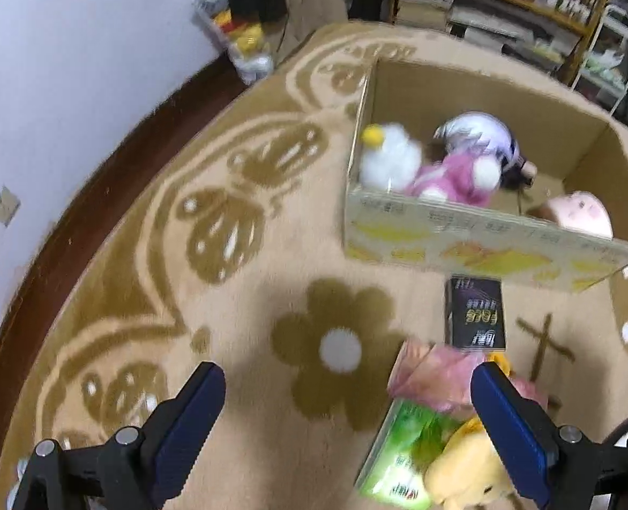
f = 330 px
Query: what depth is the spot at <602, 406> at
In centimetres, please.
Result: About 19.5 centimeters
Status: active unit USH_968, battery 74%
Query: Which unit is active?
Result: USH_968
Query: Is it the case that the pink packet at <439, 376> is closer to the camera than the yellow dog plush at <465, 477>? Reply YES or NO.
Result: NO
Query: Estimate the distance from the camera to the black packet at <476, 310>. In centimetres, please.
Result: About 23.5 centimeters
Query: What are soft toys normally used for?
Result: They are used for playing with and cuddling.
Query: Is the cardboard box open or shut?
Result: Open at the top
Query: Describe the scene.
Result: A gripper with dark blue pads is held over a tan, flower-patterned surface. An open box holding several soft toys sits toward the upper right, and a green packet, a small black box and a yellow plush lie in front of it. A pale wall is on the left, with cluttered shelves in the background.
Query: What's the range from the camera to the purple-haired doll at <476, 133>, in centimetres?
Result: About 24.0 centimeters
